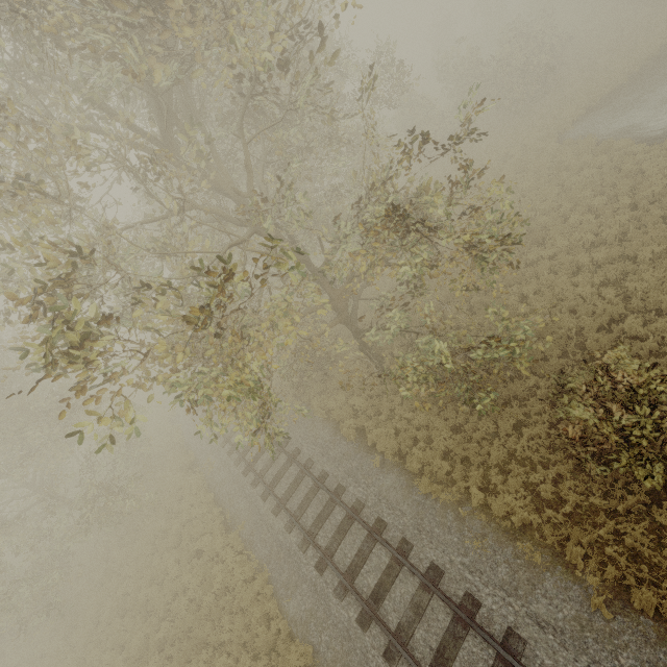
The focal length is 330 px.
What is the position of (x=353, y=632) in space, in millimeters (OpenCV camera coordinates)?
(554, 8142, 9094)

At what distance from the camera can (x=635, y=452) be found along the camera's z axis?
7.05m

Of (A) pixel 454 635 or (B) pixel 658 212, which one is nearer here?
(A) pixel 454 635

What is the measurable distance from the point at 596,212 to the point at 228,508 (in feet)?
68.6

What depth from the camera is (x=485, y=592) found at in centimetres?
810

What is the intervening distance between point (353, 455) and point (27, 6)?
531 inches

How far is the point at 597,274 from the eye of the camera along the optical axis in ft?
41.0

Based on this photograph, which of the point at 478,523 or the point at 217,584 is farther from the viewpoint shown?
the point at 217,584

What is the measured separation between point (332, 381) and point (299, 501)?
5.77 meters

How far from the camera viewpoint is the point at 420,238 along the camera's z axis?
7.88 metres

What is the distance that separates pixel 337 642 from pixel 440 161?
30.3 metres

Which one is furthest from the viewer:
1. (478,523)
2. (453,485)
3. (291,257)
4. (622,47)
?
(622,47)

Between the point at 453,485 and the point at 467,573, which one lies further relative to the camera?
the point at 453,485

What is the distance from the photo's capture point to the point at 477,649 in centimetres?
752

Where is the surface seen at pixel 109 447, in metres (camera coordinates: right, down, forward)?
(-3.28, 1.67, 4.89)

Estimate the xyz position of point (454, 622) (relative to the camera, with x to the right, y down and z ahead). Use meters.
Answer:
(2.91, 6.94, 8.00)

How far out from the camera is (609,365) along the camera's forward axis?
8461mm

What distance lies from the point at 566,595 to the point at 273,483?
1028cm

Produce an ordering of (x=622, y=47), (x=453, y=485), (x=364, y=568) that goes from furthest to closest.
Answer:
1. (x=622, y=47)
2. (x=453, y=485)
3. (x=364, y=568)

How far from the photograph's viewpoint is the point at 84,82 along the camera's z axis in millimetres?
7246

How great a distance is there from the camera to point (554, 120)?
71.6 feet

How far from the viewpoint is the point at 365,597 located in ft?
31.1
